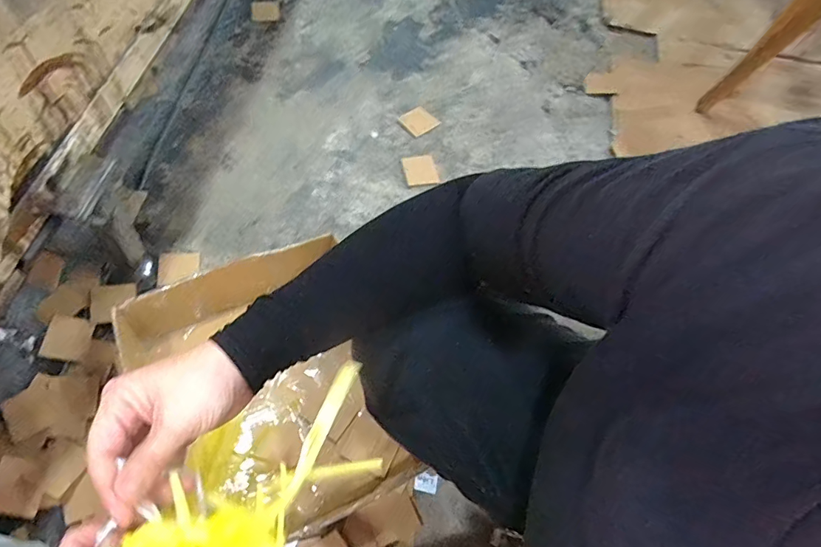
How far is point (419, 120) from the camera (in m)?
0.994
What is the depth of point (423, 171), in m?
0.951
